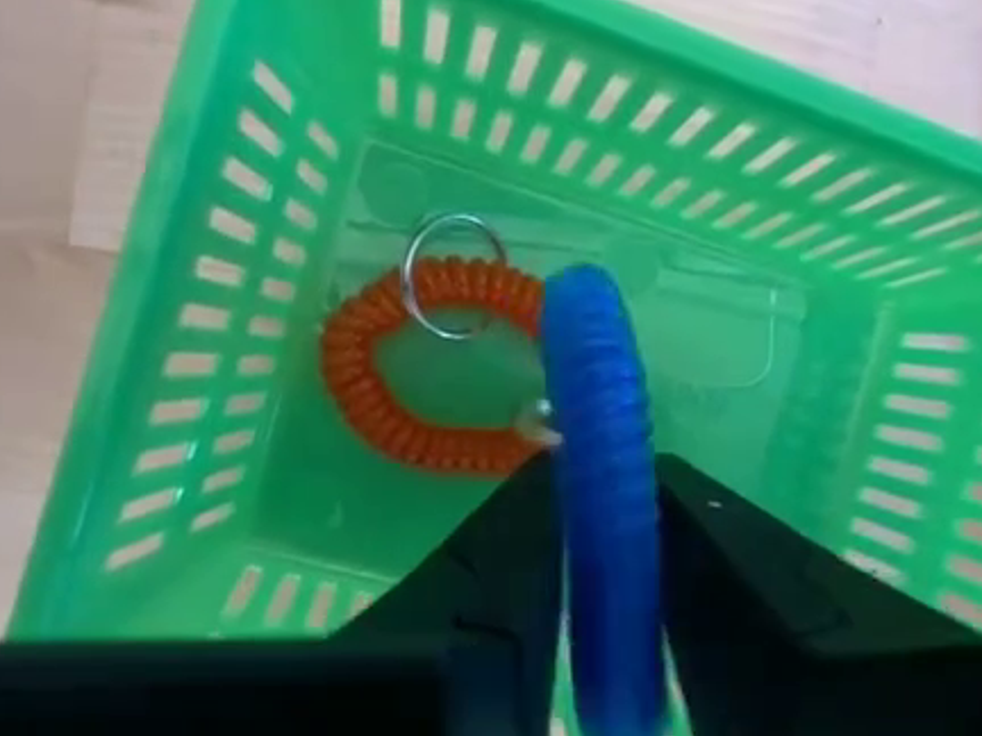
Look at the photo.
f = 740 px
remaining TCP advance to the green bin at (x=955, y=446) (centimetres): 4
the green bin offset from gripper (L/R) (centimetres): right 7
